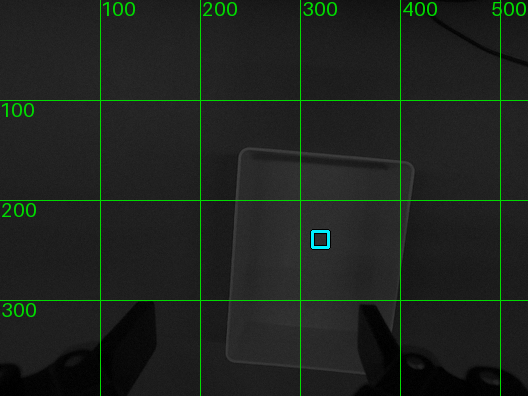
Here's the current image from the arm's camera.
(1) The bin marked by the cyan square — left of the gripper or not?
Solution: no
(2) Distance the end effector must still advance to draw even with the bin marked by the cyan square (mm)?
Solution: 418
